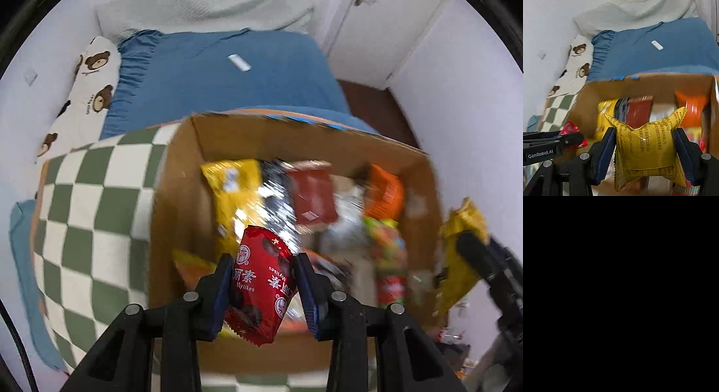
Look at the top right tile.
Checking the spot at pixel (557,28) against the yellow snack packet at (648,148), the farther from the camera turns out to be the spot at pixel (557,28).
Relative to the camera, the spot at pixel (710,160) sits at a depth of six centimetres.
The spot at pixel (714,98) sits twenty centimetres from the camera.
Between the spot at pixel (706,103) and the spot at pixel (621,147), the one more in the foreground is the spot at pixel (621,147).
